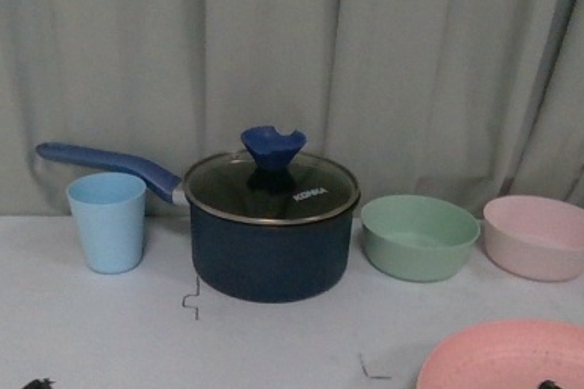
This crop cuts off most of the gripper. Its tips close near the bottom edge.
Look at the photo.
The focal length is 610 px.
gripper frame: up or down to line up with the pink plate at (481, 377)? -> down
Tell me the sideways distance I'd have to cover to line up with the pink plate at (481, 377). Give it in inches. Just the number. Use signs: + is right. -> 7.3
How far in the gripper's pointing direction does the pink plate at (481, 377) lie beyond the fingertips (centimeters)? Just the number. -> 27.5
